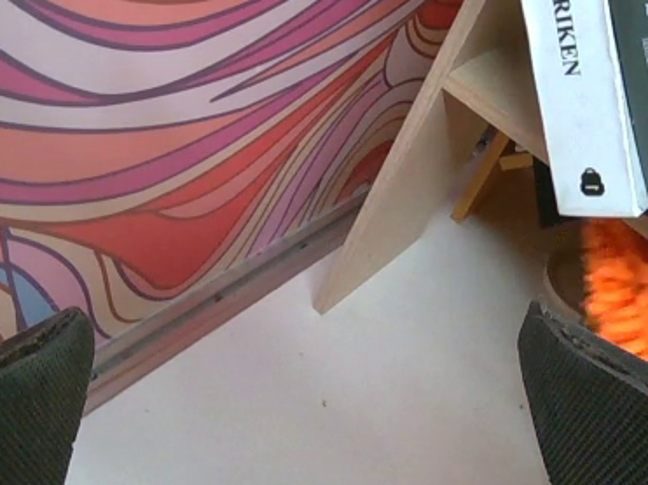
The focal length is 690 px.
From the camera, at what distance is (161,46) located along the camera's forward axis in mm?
366

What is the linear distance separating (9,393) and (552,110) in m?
0.266

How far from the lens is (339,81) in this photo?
54.9cm

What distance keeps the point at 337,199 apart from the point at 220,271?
167 millimetres

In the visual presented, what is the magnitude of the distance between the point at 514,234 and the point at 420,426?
0.266 m

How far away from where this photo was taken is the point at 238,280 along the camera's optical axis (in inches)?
25.21

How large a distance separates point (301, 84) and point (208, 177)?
3.82 inches

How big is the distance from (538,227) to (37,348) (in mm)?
676

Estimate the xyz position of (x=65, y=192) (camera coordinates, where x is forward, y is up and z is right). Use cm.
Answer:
(39.1, 2.9, -14.9)

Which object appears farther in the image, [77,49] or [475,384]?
[475,384]

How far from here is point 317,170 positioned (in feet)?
2.080

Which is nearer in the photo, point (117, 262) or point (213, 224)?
point (117, 262)

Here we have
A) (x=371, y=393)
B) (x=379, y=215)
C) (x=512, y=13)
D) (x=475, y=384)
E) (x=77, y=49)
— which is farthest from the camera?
(x=475, y=384)

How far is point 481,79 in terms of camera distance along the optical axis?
1.293ft

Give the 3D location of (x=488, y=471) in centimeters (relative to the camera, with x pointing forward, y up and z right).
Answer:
(52.3, -17.4, 12.5)

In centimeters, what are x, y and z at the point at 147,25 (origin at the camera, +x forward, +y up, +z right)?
(34.7, 11.1, -9.0)

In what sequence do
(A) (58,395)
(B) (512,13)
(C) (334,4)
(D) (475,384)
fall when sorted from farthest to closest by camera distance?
(D) (475,384), (C) (334,4), (B) (512,13), (A) (58,395)

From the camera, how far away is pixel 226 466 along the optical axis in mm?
465

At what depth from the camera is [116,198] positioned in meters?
0.432

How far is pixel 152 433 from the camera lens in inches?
18.29

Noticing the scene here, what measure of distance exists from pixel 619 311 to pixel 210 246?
327 mm

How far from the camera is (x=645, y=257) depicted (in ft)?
1.253

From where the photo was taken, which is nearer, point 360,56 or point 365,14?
point 365,14
